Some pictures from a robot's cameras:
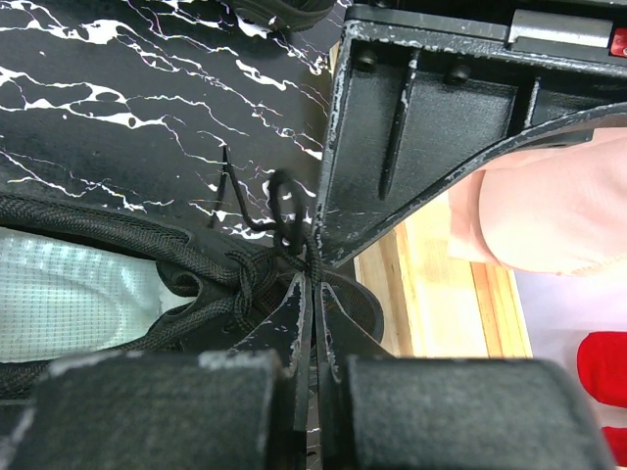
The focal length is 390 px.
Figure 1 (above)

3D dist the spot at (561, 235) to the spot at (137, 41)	12.5 in
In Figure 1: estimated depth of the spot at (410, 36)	4.5 in
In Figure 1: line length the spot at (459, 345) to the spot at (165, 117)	14.6 in
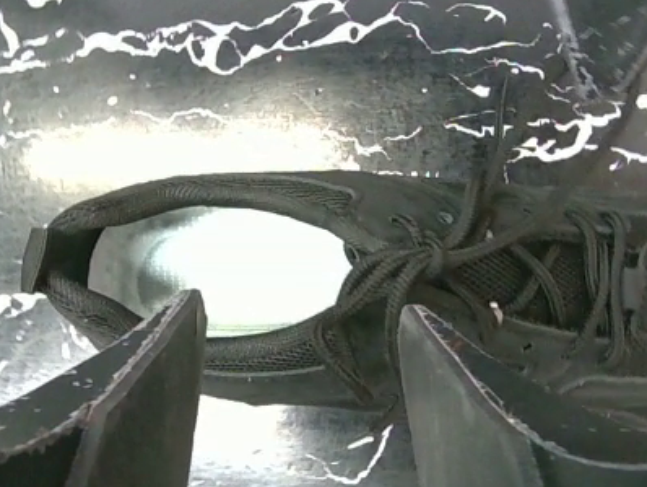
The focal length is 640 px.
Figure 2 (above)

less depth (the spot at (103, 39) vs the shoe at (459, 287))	the shoe at (459, 287)
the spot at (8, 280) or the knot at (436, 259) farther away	the spot at (8, 280)
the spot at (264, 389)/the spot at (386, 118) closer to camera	the spot at (264, 389)
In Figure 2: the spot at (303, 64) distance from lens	11.9 in
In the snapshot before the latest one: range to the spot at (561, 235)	10.0 in
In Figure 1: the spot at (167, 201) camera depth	9.8 in
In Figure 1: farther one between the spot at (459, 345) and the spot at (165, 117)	the spot at (459, 345)
